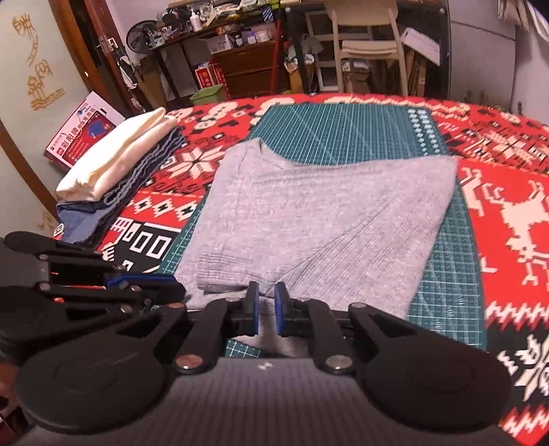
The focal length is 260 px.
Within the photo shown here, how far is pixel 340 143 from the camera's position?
0.320m

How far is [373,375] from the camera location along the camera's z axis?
0.152ft

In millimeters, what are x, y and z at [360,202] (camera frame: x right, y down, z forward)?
(82, -20, 209)

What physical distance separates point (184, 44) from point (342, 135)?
7.533 feet

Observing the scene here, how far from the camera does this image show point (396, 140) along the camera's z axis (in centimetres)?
29.8

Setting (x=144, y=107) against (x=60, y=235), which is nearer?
(x=60, y=235)

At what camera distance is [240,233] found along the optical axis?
0.727 ft

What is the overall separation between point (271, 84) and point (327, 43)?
1.732 ft

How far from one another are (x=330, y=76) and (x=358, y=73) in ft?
1.109

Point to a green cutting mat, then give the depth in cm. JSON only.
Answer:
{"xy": [343, 130], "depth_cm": 34.1}

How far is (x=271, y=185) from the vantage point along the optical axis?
25.5 centimetres

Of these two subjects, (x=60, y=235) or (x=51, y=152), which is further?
(x=51, y=152)

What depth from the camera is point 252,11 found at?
1229 mm

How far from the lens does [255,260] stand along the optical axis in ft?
0.642

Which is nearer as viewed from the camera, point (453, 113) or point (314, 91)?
point (453, 113)

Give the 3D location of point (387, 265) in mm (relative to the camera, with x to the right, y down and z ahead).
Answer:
(88, 28, 167)

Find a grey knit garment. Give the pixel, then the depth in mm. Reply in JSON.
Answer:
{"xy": [326, 213], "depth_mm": 215}

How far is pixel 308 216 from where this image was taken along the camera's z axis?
218 millimetres

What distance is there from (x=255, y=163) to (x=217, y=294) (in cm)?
16.2
